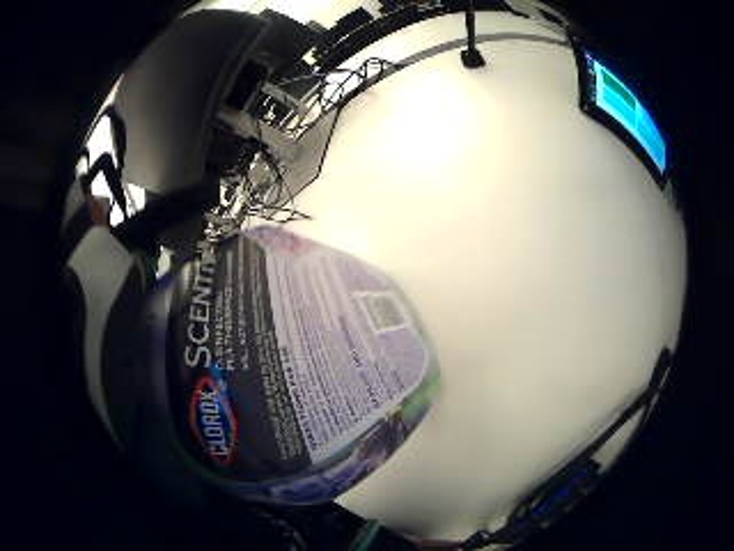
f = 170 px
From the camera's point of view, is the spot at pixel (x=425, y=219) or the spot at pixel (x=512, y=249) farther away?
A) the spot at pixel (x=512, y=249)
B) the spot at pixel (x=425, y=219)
B) the spot at pixel (x=425, y=219)
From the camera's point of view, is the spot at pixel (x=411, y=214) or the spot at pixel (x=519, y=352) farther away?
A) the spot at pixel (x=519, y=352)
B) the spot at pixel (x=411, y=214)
B) the spot at pixel (x=411, y=214)
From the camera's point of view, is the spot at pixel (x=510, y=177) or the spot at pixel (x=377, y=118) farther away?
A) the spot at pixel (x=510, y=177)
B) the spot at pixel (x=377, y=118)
B) the spot at pixel (x=377, y=118)
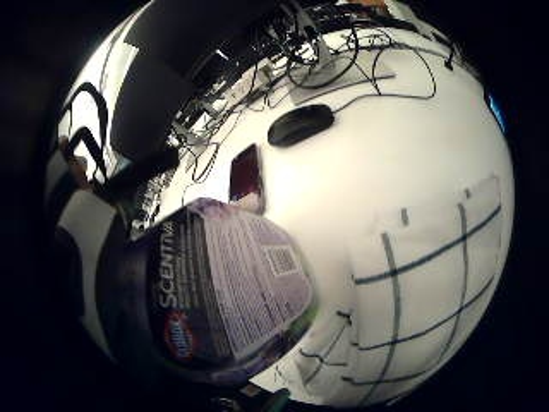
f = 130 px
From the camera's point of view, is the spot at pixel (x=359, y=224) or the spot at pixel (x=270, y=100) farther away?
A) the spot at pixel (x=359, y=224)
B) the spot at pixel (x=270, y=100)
B) the spot at pixel (x=270, y=100)
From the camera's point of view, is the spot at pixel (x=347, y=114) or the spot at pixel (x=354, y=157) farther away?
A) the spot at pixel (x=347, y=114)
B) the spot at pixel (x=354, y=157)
A) the spot at pixel (x=347, y=114)
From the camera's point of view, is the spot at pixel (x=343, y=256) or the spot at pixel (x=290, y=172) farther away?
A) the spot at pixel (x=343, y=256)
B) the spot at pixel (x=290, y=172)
B) the spot at pixel (x=290, y=172)
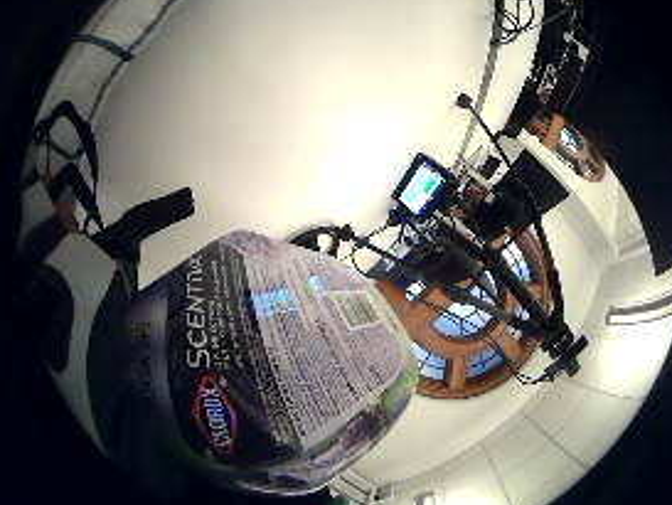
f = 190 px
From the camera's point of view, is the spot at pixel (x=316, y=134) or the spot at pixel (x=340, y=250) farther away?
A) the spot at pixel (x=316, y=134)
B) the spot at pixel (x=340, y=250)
B) the spot at pixel (x=340, y=250)
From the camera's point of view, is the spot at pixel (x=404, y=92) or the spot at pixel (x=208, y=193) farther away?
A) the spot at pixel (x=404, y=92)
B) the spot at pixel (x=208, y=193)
A) the spot at pixel (x=404, y=92)
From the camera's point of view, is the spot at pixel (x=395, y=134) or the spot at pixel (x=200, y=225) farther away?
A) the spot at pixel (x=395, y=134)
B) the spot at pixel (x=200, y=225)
A) the spot at pixel (x=395, y=134)
